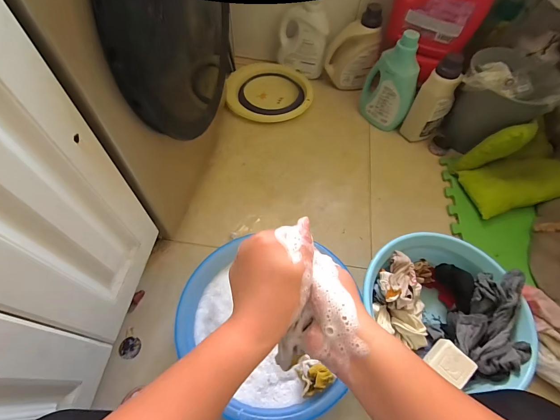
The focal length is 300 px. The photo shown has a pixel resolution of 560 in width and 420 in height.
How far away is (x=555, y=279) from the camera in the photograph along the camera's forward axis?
0.77 m

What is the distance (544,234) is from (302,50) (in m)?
0.96

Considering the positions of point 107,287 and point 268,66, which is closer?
point 107,287

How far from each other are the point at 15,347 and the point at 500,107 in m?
1.20

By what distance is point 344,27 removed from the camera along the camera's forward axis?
104.3 cm

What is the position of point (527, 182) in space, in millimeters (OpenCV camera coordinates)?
(725, -81, 862)

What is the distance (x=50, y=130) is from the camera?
1.181 ft

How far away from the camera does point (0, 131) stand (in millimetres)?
306

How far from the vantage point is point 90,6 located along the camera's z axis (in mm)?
368

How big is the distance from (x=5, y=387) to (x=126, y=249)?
0.830ft

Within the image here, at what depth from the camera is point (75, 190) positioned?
42.1 cm

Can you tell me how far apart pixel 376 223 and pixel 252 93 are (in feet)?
2.12

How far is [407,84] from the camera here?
916mm

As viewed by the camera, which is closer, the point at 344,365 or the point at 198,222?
the point at 344,365

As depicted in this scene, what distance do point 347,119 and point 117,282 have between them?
2.866 ft

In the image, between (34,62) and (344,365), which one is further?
(34,62)

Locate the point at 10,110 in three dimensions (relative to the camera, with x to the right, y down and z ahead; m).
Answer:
(-0.275, -0.101, 0.313)

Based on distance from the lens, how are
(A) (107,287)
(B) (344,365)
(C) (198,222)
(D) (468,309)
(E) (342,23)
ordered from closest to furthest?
1. (B) (344,365)
2. (A) (107,287)
3. (D) (468,309)
4. (C) (198,222)
5. (E) (342,23)

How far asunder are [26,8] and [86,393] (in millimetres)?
545

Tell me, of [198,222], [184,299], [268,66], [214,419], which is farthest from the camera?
[268,66]

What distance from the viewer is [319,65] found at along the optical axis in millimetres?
1123

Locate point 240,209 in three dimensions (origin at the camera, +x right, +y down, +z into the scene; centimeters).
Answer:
(-11.2, -0.1, 86.2)

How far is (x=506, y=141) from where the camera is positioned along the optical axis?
2.674 feet
